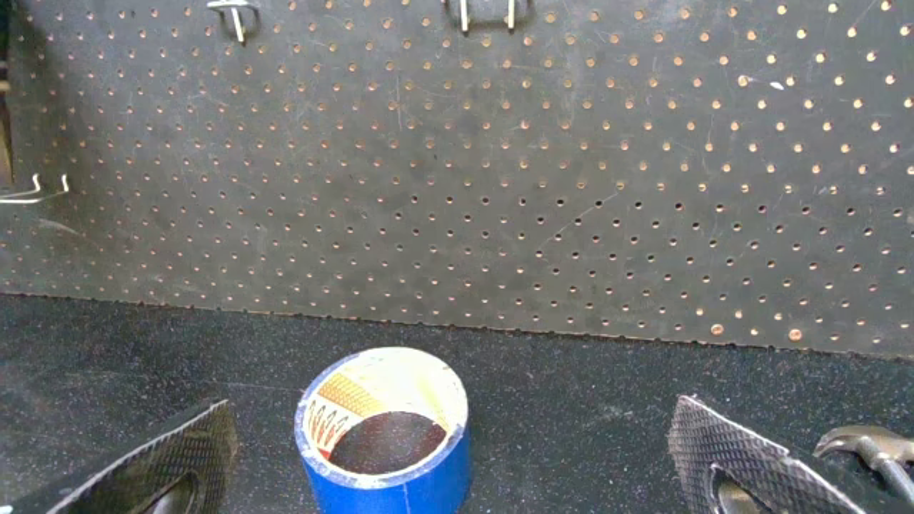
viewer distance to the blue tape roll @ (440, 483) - 214 millimetres.
